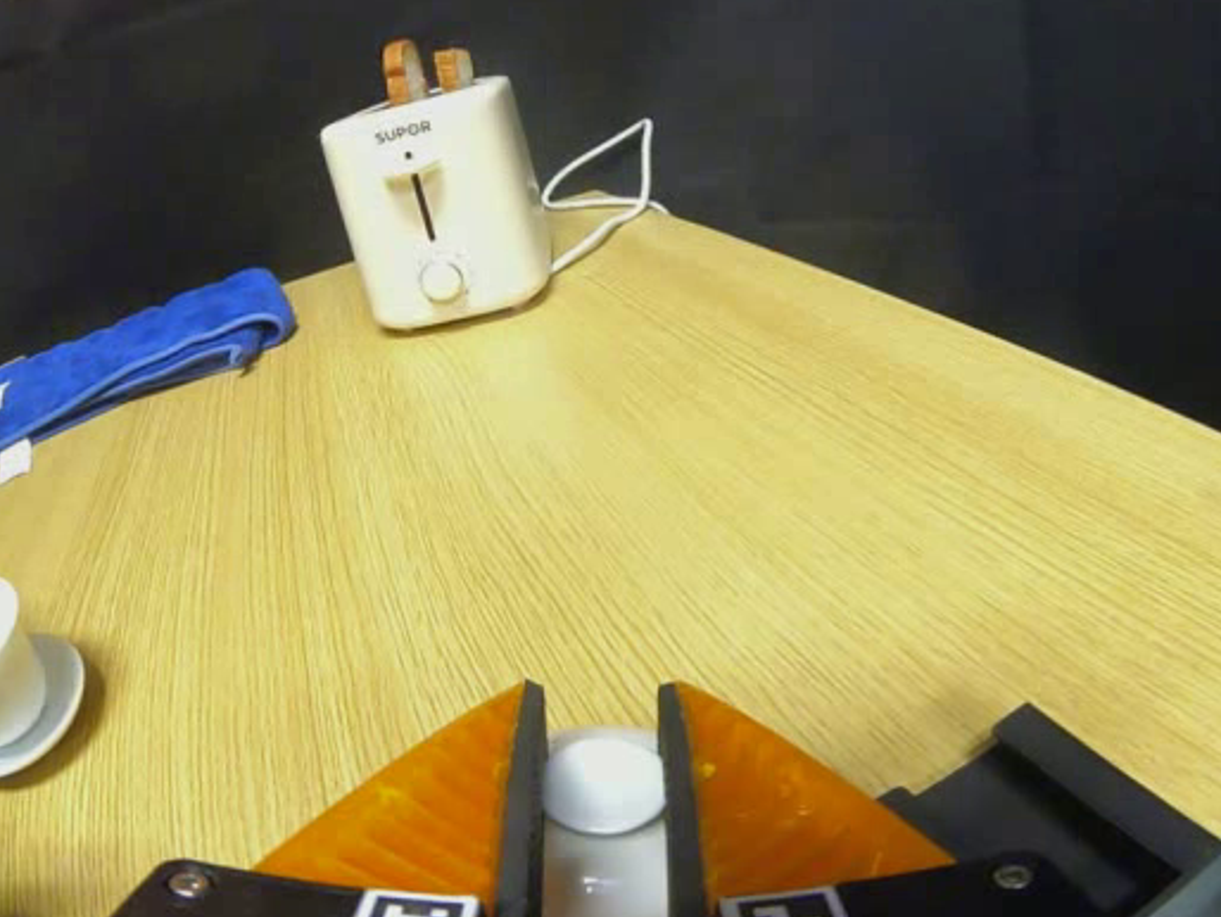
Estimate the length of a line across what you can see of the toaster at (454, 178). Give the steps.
Physical size ≈ 13.9 cm
Edge pixels: (341, 209), (531, 157)
Apparent size = √((531 - 341)² + (209 - 157)²) = 197 px
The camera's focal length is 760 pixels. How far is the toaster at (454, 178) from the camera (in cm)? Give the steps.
Depth = focal length · physical size / apparent size = 760 · 13.9 / 197 = 53.6 cm
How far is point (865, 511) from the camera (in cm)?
25.3
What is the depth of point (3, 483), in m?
0.419
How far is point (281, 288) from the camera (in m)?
0.701
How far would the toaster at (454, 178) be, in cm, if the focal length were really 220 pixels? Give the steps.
Depth = focal length · physical size / apparent size = 220 · 13.9 / 197 = 15.5 cm
